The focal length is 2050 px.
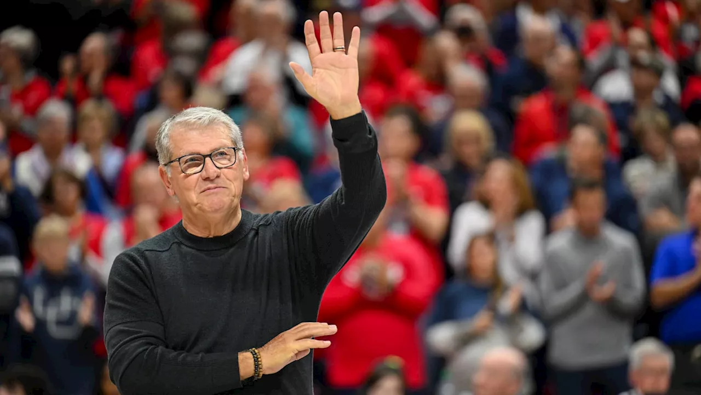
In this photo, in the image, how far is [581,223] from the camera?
481 inches

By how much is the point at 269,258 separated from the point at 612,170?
8606 millimetres

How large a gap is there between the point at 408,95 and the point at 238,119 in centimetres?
174

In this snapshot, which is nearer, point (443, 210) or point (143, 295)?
point (143, 295)

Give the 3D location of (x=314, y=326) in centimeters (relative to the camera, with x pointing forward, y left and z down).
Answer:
(473, 8, 30)

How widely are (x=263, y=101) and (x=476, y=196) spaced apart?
2.10 metres

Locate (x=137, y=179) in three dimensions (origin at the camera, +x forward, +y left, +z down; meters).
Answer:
(13.66, 1.42, -0.12)

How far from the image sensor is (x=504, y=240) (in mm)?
12523

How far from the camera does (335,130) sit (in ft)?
15.5

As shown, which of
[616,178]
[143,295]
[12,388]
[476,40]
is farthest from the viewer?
[476,40]

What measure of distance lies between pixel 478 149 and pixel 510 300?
2.24 meters

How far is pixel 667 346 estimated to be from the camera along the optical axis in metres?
11.6

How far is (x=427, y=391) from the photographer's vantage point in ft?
38.7

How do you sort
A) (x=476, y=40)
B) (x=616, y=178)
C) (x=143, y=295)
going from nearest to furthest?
(x=143, y=295) → (x=616, y=178) → (x=476, y=40)

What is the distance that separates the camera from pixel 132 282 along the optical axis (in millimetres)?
4875

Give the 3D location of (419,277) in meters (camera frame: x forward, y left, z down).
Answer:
(11.87, -0.40, 0.46)

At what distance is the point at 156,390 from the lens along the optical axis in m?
4.61

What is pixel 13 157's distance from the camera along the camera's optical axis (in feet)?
51.3

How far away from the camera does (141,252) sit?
4.99m

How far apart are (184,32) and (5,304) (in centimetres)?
545

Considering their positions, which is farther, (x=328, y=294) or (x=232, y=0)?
(x=232, y=0)

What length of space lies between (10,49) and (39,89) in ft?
1.47

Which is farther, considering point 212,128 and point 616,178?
point 616,178
